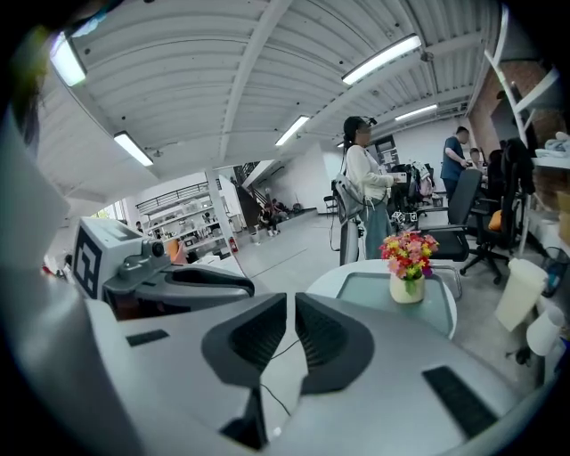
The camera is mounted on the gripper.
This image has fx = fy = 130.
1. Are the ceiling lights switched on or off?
Switched on
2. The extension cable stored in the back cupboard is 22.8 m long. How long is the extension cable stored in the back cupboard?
The extension cable is 22.8 m long.
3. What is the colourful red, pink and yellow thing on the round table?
It is a bunch of flowers in a pot.
4. How far into the scene is the tray at pixel 379,294, counting from the camera? Roughly is fine.
0.4 m.
5. Give the depth of the surface at 220,165 relative to the camera. Roughly is fine.
3.4 m.
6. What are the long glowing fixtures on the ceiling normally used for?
They are used to light up the room.
7. Judging from the image, how far is the tray at pixel 379,294 from the surface at 175,243? Roughly is fine.
3.4 m.
